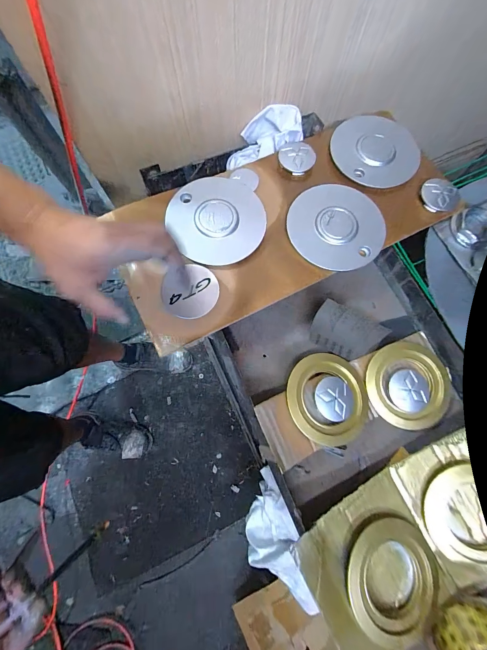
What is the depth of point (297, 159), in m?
0.453
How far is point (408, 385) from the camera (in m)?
0.409
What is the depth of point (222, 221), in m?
0.414
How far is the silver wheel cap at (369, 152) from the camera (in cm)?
46.6
